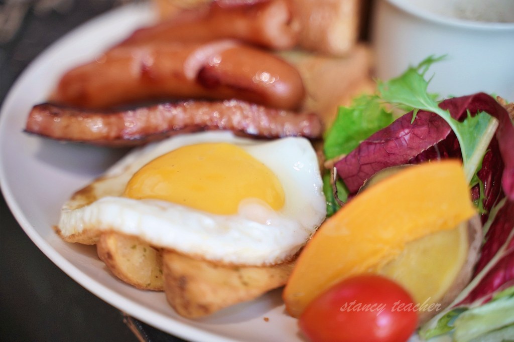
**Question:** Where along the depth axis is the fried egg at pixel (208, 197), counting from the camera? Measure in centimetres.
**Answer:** Roughly 17.9 centimetres

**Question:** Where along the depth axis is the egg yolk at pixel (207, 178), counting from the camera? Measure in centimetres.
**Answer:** Roughly 18.4 centimetres

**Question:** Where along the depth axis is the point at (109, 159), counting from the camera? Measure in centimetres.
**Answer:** Roughly 24.8 centimetres

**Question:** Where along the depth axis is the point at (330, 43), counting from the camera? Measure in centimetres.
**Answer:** Roughly 26.9 centimetres

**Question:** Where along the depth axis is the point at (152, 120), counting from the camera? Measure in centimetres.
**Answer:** Roughly 22.6 centimetres

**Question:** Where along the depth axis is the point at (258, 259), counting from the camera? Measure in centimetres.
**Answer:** Roughly 17.4 centimetres

